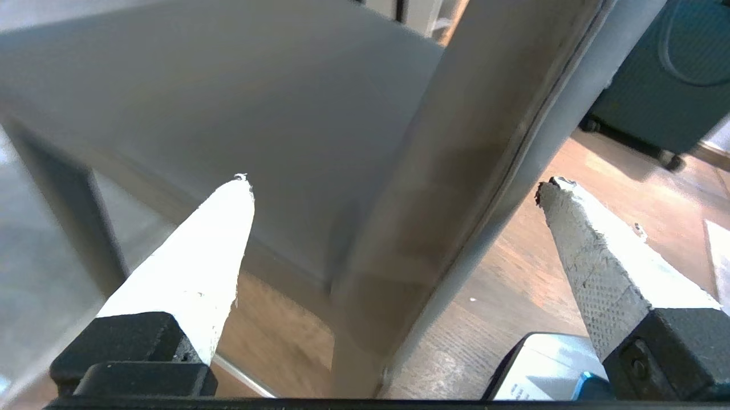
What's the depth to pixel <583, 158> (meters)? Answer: 1.371 m
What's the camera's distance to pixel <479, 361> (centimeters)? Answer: 81.5 cm
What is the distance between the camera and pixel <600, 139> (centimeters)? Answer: 147.5 cm
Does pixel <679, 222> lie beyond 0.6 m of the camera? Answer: yes
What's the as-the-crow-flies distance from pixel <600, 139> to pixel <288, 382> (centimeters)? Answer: 147.3 cm
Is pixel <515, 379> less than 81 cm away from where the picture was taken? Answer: yes
